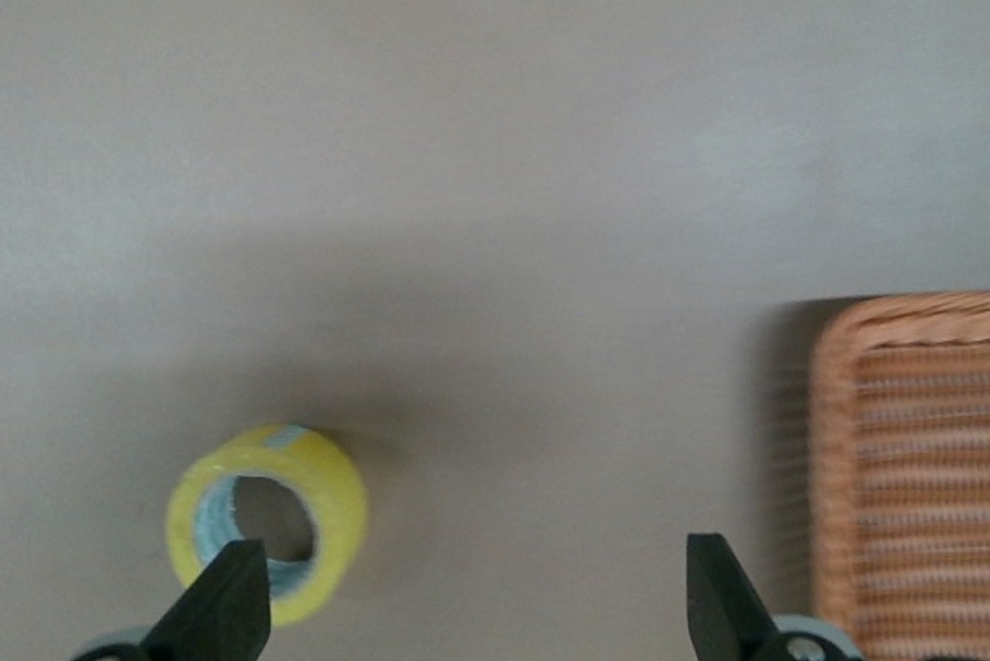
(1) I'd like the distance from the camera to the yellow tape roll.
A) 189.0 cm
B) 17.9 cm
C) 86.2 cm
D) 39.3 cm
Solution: D
